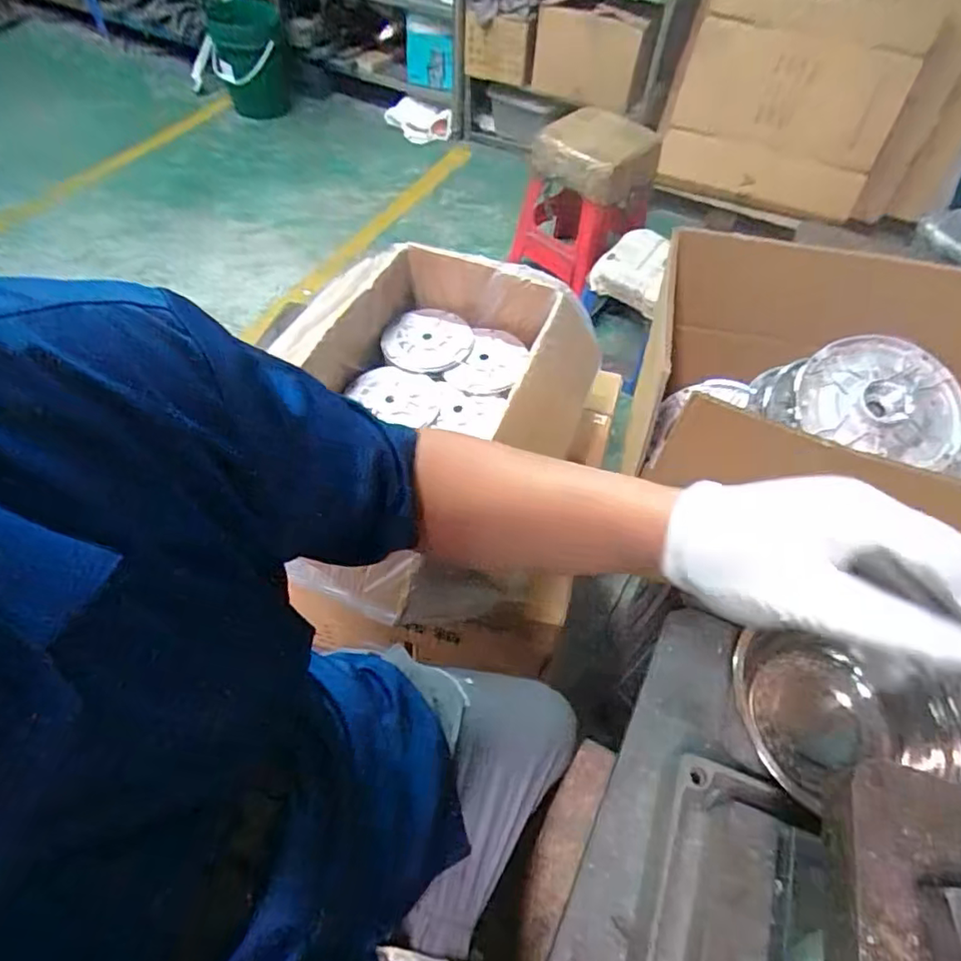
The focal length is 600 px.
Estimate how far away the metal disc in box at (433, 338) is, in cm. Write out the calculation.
Edge pixels: (380, 342), (474, 342)
Actual span ~ 14.7 cm
Span in the image = 474 - 380 = 94 px
Distance = focal length * actual span / span in the image = 600 * 14.7 / 94 = 93.8 cm
